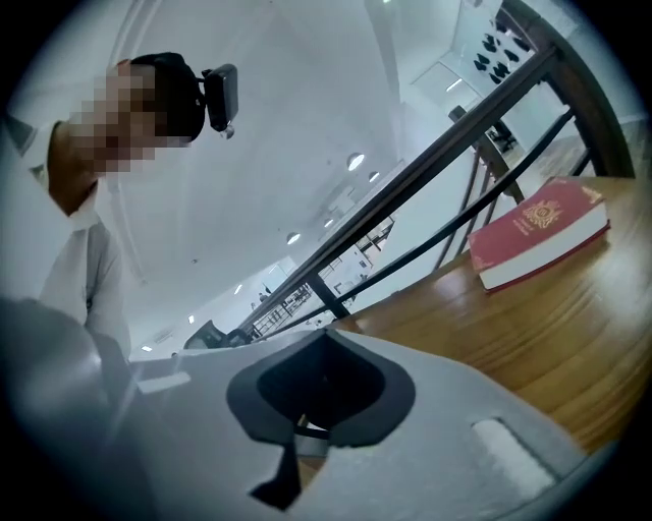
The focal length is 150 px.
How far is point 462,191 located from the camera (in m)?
1.351

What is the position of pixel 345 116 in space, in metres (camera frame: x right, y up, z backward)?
(0.477, 3.312, -2.943)

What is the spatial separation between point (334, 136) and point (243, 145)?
89.51 inches

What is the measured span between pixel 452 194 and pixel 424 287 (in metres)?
1.767

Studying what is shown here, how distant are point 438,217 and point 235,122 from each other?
3221 mm

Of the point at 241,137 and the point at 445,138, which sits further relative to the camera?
the point at 241,137

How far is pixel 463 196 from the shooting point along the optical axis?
4.425 ft

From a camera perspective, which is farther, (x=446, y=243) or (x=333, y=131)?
(x=333, y=131)

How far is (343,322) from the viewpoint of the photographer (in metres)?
0.583

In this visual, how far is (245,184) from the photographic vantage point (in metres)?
2.963

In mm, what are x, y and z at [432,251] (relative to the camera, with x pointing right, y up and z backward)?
(1280, 34, -1639)

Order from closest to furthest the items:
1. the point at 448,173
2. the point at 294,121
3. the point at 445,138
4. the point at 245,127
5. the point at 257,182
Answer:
1. the point at 445,138
2. the point at 448,173
3. the point at 245,127
4. the point at 294,121
5. the point at 257,182

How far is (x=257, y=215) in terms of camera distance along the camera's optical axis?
12.806 ft

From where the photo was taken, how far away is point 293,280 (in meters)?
0.725

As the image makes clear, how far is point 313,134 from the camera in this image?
9.811ft

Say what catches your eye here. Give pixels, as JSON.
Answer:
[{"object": "red book", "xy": [540, 235]}]

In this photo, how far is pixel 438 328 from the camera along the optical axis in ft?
0.781

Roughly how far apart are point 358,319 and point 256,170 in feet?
11.434
